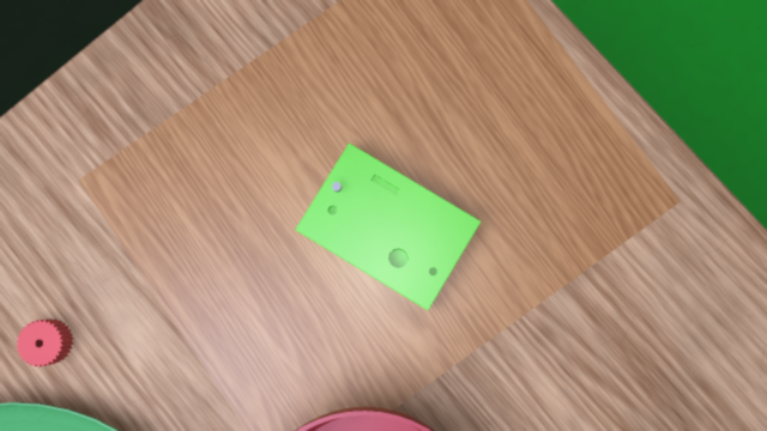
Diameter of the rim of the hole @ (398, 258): 1.2 centimetres
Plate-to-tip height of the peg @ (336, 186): 0.7 centimetres
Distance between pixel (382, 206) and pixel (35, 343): 24.4 centimetres
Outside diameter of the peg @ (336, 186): 0.6 centimetres
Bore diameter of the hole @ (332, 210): 0.6 centimetres
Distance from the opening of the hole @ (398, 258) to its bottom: 1.2 centimetres
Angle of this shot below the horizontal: 84°
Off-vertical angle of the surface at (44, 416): 60°
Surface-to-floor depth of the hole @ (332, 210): 0.5 centimetres
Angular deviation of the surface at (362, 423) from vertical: 90°
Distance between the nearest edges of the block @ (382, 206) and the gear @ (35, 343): 16.8 centimetres
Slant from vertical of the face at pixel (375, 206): 90°
